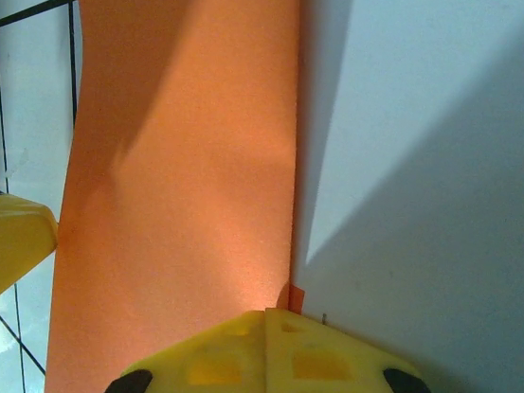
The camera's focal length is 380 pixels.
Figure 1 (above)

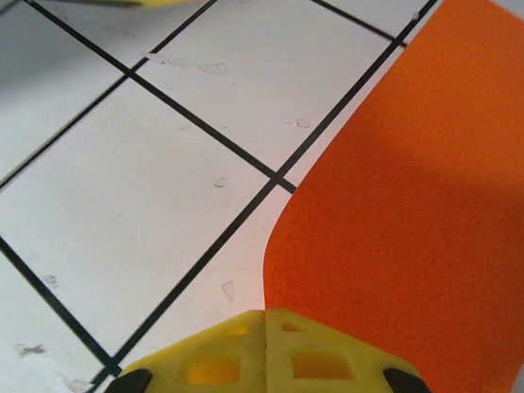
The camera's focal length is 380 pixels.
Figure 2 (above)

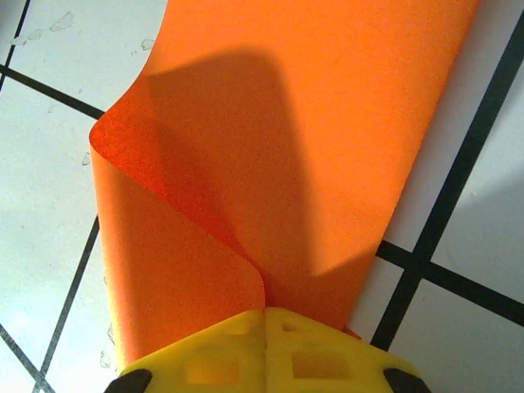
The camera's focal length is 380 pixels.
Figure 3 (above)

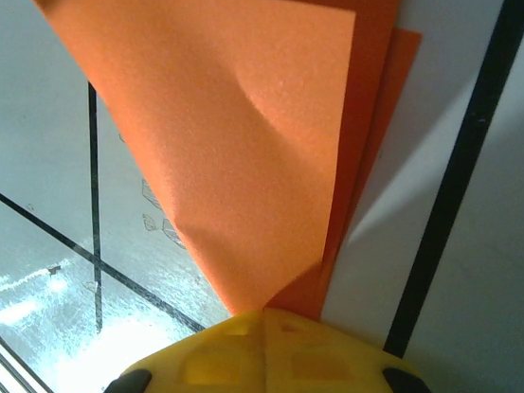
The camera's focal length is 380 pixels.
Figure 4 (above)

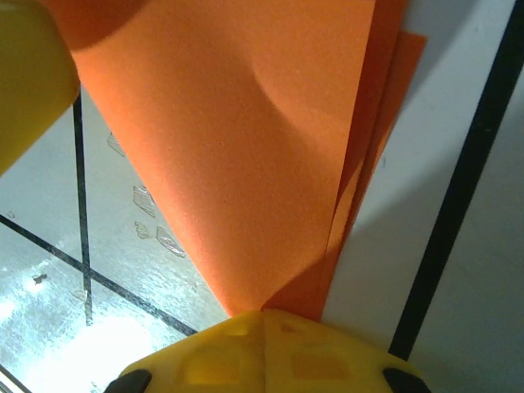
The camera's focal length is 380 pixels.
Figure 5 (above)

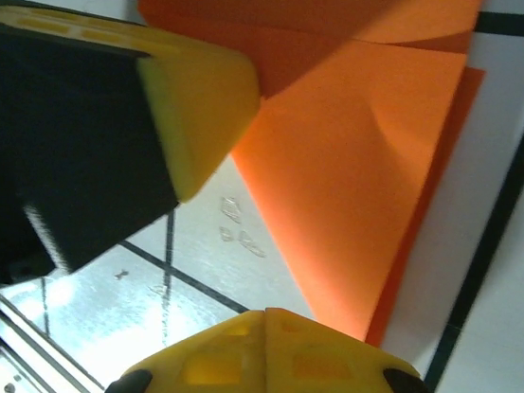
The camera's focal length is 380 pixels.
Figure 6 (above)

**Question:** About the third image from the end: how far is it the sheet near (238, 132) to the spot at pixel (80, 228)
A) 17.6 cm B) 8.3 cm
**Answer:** B

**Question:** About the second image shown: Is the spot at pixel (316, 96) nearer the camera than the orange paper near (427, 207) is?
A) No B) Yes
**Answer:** A

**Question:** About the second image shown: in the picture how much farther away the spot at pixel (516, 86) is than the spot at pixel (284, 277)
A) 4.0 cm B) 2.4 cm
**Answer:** B

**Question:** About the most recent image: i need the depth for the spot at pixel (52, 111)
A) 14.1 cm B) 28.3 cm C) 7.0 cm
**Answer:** C

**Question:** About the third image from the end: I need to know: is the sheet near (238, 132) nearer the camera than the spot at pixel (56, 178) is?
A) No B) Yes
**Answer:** B

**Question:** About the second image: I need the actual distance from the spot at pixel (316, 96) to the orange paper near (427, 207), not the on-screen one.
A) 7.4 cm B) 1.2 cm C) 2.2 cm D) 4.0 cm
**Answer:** A

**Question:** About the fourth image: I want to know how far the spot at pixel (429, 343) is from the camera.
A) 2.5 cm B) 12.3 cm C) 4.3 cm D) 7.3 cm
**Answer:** D

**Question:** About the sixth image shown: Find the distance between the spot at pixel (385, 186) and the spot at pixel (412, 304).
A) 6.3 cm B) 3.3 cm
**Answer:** B

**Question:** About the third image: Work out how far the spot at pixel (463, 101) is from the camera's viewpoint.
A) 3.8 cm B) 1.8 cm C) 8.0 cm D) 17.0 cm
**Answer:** C

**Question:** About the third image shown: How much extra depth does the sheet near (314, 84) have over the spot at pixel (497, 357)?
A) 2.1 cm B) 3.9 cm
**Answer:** A

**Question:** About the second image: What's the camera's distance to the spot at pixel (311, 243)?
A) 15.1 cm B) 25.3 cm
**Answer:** A

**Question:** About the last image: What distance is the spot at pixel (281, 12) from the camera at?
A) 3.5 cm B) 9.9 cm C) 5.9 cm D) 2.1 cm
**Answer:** B

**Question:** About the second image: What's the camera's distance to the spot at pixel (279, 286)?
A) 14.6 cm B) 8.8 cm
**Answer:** A

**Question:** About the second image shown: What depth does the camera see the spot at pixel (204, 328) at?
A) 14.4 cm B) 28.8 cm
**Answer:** A

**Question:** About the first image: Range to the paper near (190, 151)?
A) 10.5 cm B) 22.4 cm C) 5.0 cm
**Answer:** A

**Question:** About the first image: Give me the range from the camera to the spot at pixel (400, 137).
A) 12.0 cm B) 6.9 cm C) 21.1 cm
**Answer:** B

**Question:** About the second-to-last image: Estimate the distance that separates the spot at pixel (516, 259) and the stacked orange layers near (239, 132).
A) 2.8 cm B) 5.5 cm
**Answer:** B

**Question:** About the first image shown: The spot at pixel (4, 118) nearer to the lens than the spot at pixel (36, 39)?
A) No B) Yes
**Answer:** A

